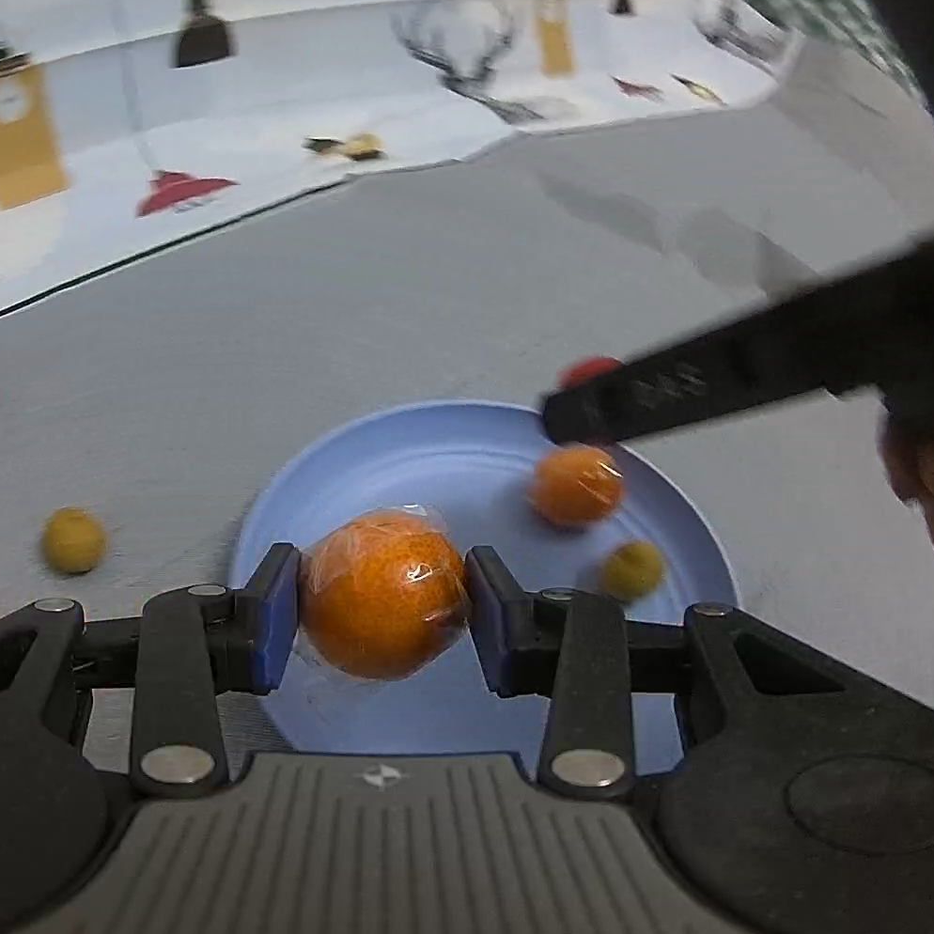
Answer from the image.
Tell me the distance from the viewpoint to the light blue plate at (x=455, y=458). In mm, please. I'd say 325 mm.
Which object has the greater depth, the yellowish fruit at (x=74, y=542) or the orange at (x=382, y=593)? the yellowish fruit
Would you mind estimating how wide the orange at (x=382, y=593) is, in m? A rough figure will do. Just about 0.04 m.
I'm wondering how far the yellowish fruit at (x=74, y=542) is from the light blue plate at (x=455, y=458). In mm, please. Looks like 175 mm.
